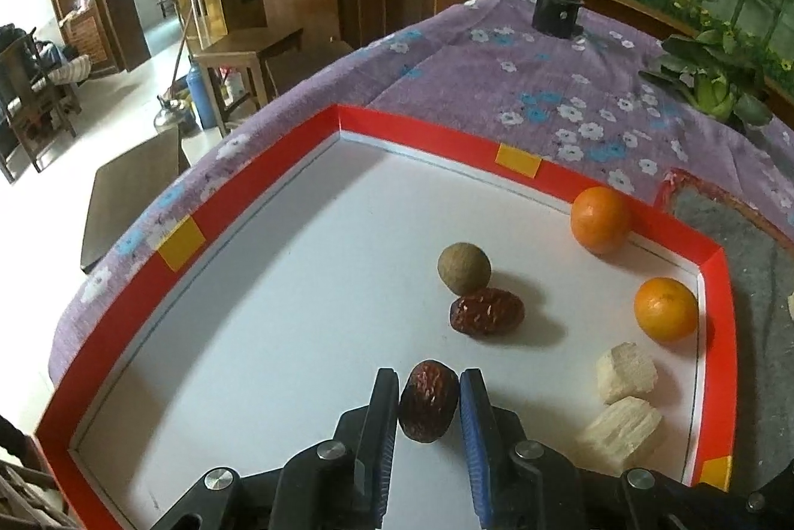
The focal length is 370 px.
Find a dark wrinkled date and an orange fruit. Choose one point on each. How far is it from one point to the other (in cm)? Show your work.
Dark wrinkled date: at (489, 311), depth: about 14.3 cm
Orange fruit: at (665, 306), depth: about 13.8 cm
Gap across the image: about 8.1 cm
Depth gap = 14.3 - 13.8 = 0.5 cm
Distance = sqrt(gap across the image^2 + depth gap^2) = sqrt(8.1^2 + 0.5^2) = 8.1 cm
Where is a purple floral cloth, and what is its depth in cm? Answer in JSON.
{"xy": [472, 68], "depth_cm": 30.6}
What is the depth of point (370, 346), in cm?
14.9
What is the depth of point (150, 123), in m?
1.489
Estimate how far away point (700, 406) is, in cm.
13.4
